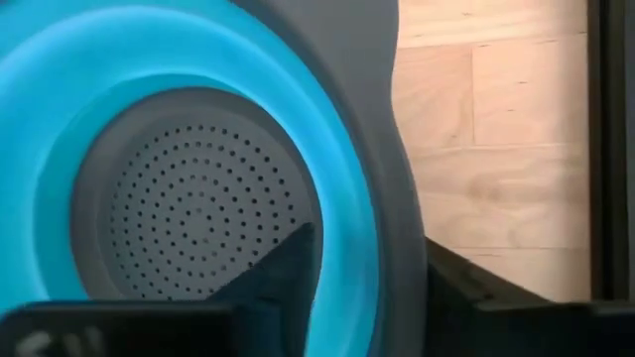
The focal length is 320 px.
Find the distance between point (352, 292) and the camera.
1) 9cm
2) 2cm
3) 1cm
4) 4cm
1
Report the point-to-point distance between point (352, 292) and point (419, 159).
1) 33cm
2) 17cm
3) 8cm
3
What depth would a depth sensor at the camera report for point (24, 281)?
1) 8cm
2) 13cm
2
Checking: how far is point (419, 159) from my camera right now?
1) 49cm
2) 9cm
3) 27cm
4) 15cm
4
Quick check: how far is point (132, 286) from point (482, 18)?
1) 10cm
2) 20cm
2
